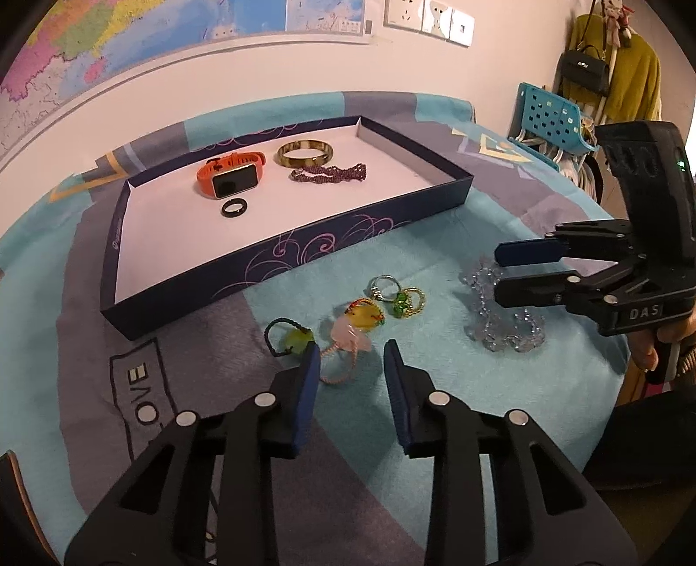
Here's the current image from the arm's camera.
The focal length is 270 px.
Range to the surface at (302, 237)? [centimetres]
15.3 cm
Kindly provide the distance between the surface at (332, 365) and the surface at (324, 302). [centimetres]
3.9 cm
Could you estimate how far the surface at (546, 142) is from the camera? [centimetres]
61.8 cm
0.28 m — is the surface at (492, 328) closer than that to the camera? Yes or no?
yes
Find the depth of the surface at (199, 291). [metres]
0.134 m
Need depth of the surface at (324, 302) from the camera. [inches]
6.1 in
